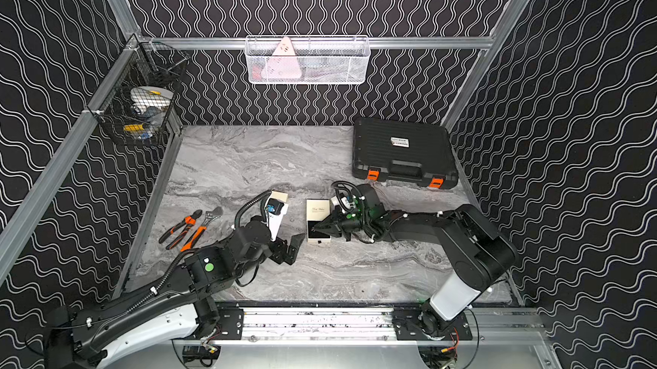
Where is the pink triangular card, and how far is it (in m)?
(284, 64), 0.878 m
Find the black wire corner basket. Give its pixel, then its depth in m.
(135, 106), 0.846 m
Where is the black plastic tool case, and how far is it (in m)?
(383, 150), 1.065 m
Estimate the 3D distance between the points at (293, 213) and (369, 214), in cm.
30.8
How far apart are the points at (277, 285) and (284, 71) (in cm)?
65.6
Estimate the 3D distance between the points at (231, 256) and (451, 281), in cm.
44.4
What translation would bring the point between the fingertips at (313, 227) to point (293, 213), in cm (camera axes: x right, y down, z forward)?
-6.5, -2.7, 9.4
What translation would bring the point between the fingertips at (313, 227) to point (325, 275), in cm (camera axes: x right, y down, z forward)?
3.2, 13.5, -3.3
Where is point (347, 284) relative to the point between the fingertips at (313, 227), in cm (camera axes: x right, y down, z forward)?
9.5, 15.3, -5.0
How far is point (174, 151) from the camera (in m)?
1.165
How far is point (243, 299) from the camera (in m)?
0.807
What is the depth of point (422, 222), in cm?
57.6
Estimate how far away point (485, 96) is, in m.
1.011
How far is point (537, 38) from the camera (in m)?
0.792
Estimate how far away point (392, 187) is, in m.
1.044
